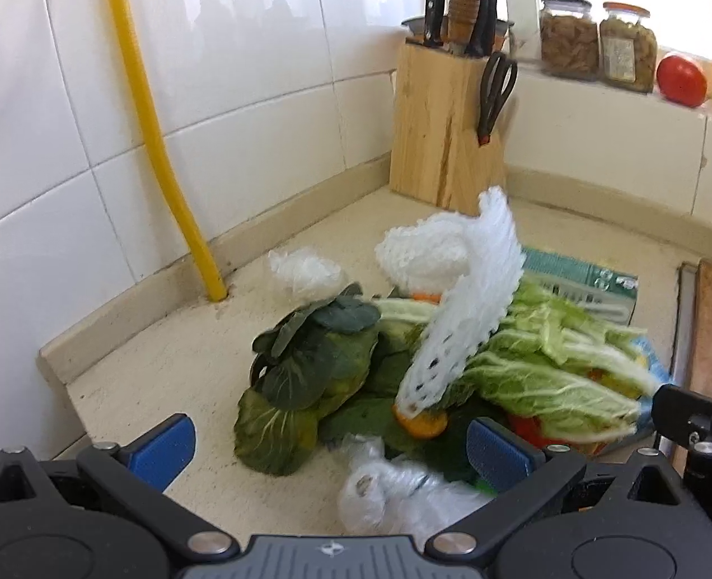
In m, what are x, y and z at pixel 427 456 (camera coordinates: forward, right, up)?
(0.224, 0.042, -0.094)

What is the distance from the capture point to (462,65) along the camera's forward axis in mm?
395

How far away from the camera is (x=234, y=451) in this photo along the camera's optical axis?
0.253 metres

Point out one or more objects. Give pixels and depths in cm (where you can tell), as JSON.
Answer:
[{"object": "crumpled clear plastic bag", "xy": [396, 493]}, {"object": "yellow hose", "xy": [149, 117], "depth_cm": 32.6}]

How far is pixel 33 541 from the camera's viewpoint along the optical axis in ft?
0.140

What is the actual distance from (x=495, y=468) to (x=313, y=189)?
18.07 inches

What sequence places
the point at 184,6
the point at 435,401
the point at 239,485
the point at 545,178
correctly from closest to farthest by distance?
the point at 435,401, the point at 239,485, the point at 184,6, the point at 545,178

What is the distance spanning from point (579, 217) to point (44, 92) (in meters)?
0.596

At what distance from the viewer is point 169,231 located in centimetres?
39.4

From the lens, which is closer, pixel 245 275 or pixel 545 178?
pixel 245 275

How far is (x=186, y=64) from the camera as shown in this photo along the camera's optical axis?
0.347 meters

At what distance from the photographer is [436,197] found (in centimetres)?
52.4

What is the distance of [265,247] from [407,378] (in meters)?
0.312

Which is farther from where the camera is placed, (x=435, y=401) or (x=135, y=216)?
(x=135, y=216)

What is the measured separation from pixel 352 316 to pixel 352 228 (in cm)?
26.9

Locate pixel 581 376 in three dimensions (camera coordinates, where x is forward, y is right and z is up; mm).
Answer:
(199, 123, -45)

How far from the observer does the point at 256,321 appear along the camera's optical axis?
1.218 ft

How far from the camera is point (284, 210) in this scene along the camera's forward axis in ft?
1.607
